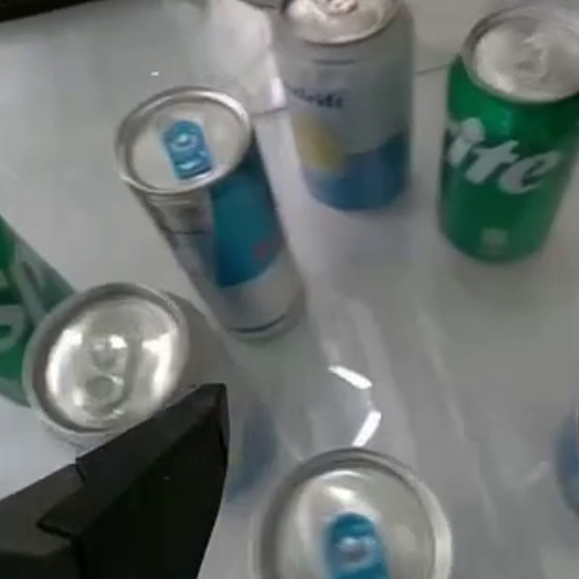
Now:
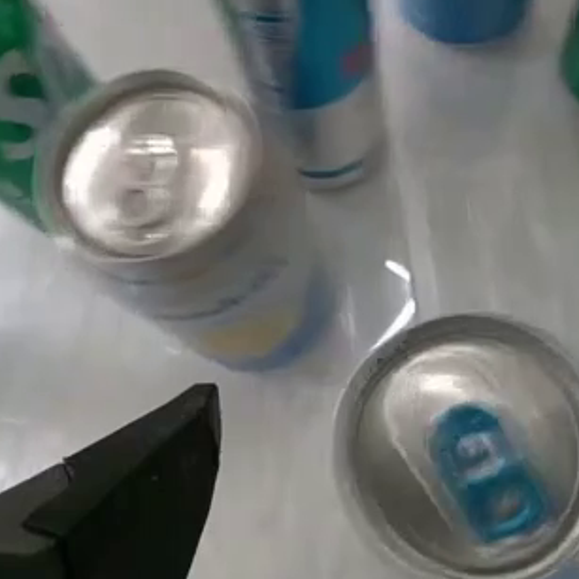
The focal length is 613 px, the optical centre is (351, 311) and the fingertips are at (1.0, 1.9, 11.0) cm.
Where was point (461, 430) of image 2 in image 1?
[343, 533]
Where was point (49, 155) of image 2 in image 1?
[32, 356]
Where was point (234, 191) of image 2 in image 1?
[177, 371]
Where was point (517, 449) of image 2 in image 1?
[383, 545]
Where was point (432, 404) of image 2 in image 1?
[325, 512]
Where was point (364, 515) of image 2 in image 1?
out of view
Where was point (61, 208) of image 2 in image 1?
[44, 398]
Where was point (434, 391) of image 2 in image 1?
[327, 503]
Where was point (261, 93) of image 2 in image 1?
[194, 279]
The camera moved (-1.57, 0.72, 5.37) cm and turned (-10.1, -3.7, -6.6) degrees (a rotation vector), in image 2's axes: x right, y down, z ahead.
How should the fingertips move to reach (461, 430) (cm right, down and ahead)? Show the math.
Same point in image 1: (343, 533)
Lens distortion: small
Corrected for the turn = (343, 533) rotated by (10.1, 3.7, 6.6) degrees = (364, 417)
Disparity in x = 364 − 461 = -97 px
Pixels from centre = 364 − 351 = 13 px
Depth = (focal length × move right − pixels from centre × move ahead) ÷ disparity = (613 × (-1.57) − 13 × 5.37) ÷ (-97) = (-962.41 − 69.81) ÷ (-97) = -1032.22 ÷ (-97) = 10.6 cm
Right of the camera = (x − centre x) × depth ÷ focal length = (461 − 351) × 10.6 ÷ 613 = 1.9 cm
Down from the camera = (y − centre y) × depth ÷ focal length = (430 − 311) × 10.6 ÷ 613 = 2.1 cm
Offset = (right, down, depth) − fingertips = (1.9, 2.1, 10.6) − (1.0, 1.9, 11.0) = (0.9, 0.2, -0.4) cm
If I closed now, would that point be between the fingertips? yes
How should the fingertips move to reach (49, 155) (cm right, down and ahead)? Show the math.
Same point in image 1: (32, 356)
Lens distortion: small
Corrected for the turn = (32, 356) rotated by (10.1, 3.7, 6.6) degrees = (82, 214)
Disparity in y = 214 − 155 = 59 px
Pixels from centre = 214 − 311 = -97 px
Depth = (focal length × move down − pixels from centre × move ahead) ÷ disparity = (613 × 0.72 − (-97) × 5.37) ÷ 59 = (441.36 − (-520.89)) ÷ 59 = 962.25 ÷ 59 = 16.3 cm
Right of the camera = (x − centre x) × depth ÷ focal length = (49 − 351) × 16.3 ÷ 613 = -8.0 cm
Down from the camera = (y − centre y) × depth ÷ focal length = (155 − 311) × 16.3 ÷ 613 = -4.1 cm
Offset = (right, down, depth) − fingertips = (-8.0, -4.1, 16.3) − (1.0, 1.9, 11.0) = (-9.0, -6.0, 5.3) cm
If I closed now, would that point be between the fingertips? no
